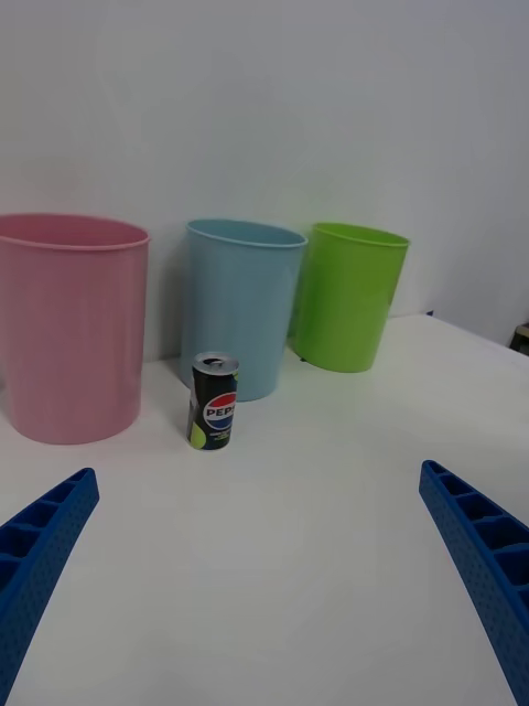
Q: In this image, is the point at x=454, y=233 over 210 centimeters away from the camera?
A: Nope.
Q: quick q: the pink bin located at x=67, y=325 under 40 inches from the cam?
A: Yep.
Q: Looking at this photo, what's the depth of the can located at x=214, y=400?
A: Somewhere near 47.0 centimeters.
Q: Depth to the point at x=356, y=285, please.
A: Somewhere near 67.1 centimeters.
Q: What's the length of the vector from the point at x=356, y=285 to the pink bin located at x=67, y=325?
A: approx 42.8 centimeters
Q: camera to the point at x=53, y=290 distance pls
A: About 39.7 centimeters.
